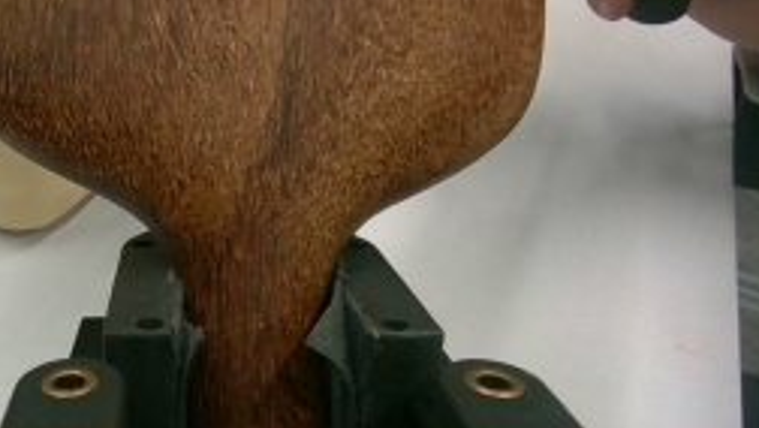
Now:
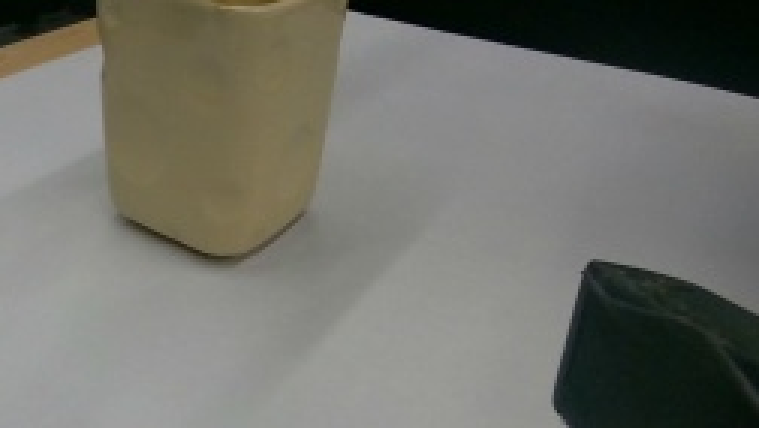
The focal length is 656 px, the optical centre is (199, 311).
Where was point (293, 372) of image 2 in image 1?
hidden
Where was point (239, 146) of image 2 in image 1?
hidden
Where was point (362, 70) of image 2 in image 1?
out of view
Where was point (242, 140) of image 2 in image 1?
hidden
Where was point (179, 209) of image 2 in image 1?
out of view
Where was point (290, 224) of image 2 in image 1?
hidden
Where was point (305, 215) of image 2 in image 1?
hidden
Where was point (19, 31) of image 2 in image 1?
out of view
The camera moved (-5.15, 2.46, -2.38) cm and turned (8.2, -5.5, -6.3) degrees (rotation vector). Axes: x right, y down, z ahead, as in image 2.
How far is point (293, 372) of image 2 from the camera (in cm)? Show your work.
Match in image 1: hidden, so can't triangulate
Depth by eye ~ 24.7 cm
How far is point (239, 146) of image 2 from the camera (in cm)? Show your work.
Match in image 1: hidden, so can't triangulate
Depth by eye ~ 25.4 cm
